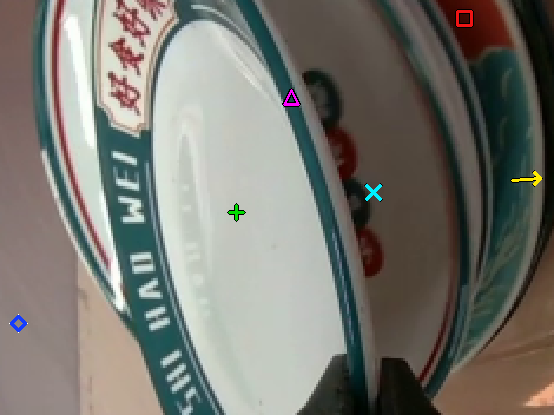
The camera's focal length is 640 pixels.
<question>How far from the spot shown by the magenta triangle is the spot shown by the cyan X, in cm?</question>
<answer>5.3 cm</answer>
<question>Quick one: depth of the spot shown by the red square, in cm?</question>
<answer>17.9 cm</answer>
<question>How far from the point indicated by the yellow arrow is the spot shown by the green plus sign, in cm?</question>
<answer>9.3 cm</answer>
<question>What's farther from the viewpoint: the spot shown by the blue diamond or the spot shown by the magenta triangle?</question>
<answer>the spot shown by the blue diamond</answer>
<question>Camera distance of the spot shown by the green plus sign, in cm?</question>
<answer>19.9 cm</answer>
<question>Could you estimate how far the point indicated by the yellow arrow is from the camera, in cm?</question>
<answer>18.5 cm</answer>
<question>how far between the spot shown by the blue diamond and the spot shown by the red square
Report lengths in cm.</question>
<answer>38.2 cm</answer>
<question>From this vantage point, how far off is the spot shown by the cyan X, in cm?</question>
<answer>16.5 cm</answer>
